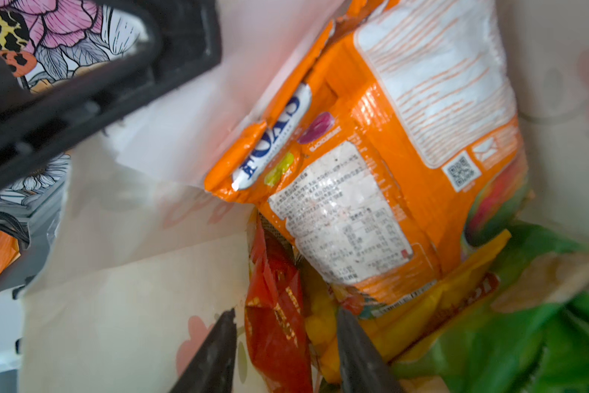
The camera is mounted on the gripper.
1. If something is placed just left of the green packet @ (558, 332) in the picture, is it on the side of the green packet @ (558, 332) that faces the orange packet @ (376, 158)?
Yes.
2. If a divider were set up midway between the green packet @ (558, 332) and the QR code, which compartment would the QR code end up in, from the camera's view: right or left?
Left.
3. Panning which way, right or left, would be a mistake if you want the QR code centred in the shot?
Left.
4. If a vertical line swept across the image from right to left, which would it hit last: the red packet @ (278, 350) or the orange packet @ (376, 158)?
The red packet.
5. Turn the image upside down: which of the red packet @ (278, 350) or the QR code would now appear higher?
The red packet.
